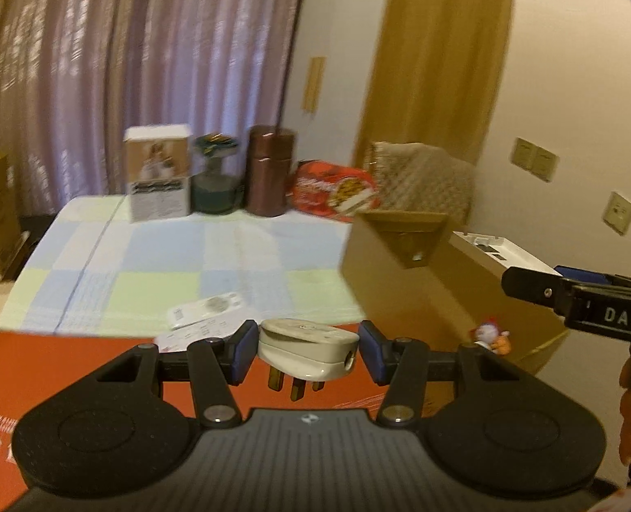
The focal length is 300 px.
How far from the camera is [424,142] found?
0.837 meters

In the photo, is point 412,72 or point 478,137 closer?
point 412,72

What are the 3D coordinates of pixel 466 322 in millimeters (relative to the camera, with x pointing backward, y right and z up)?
(-495, 272, -120)

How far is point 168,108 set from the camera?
1216 mm

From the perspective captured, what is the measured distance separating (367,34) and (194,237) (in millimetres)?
691

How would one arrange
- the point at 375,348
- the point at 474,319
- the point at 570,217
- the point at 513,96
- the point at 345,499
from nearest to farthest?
the point at 345,499 → the point at 375,348 → the point at 474,319 → the point at 570,217 → the point at 513,96

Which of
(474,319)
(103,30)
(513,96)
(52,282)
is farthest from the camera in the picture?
(103,30)

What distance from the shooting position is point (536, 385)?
0.196ft

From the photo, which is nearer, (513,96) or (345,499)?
(345,499)

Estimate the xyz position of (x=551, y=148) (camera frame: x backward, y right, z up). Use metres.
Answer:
(-0.666, 0.707, 0.317)

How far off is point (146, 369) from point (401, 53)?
85.5cm

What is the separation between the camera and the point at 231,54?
1.145 m

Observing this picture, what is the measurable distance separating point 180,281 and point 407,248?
0.415 metres

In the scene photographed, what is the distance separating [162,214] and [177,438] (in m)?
0.626

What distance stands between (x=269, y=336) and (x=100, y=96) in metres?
1.525

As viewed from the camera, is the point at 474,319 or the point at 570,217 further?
the point at 570,217

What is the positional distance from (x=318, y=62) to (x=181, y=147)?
2.261ft

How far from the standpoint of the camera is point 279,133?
612 millimetres

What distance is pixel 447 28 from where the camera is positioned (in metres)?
0.632

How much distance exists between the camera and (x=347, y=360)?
0.133m

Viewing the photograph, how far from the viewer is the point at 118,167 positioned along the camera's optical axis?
1223mm

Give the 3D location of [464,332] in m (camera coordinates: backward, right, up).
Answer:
(-0.472, 0.258, -0.132)

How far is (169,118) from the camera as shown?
124.6 cm
